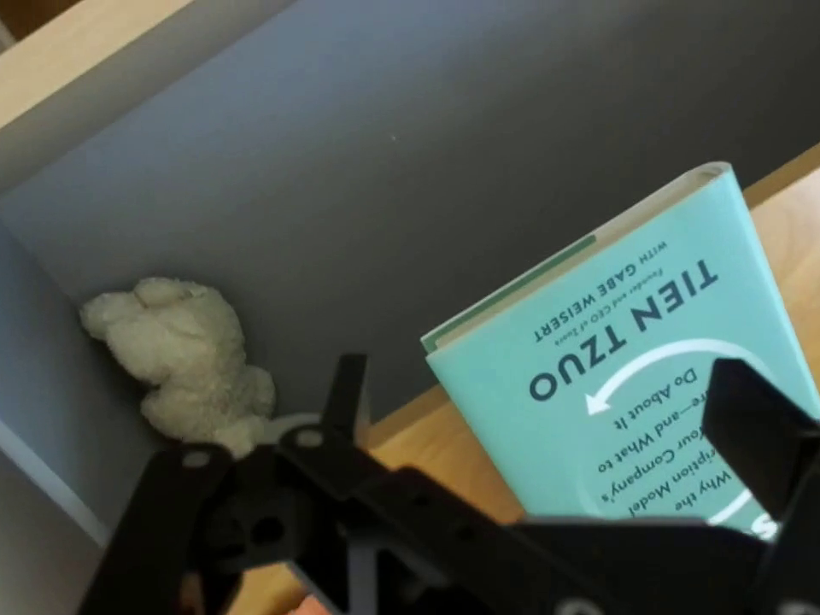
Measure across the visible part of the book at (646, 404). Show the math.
True size ≈ 15.8 cm
Edge pixels: (511, 489), (788, 317)
Size in the image = sqrt((788 - 511)^2 + (489 - 317)^2) = 326 px
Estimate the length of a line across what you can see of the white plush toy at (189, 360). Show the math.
True size ≈ 8.0 cm
Edge pixels: (151, 387), (241, 326)
Size in the image = sqrt((241 - 151)^2 + (387 - 326)^2) = 109 px
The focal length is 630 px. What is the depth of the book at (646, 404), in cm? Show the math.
Depth = focal length * true size / size in the image = 630 * 15.8 / 326 = 30.5 cm
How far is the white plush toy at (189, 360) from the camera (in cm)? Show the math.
Depth = focal length * true size / size in the image = 630 * 8.0 / 109 = 46.2 cm
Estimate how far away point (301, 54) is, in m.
0.469
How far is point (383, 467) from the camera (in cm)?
10.2
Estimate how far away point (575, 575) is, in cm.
7.5
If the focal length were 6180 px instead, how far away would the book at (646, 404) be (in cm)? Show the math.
Depth = focal length * true size / size in the image = 6180 * 15.8 / 326 = 299.5 cm
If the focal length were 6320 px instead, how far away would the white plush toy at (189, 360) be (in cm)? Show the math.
Depth = focal length * true size / size in the image = 6320 * 8.0 / 109 = 463.9 cm
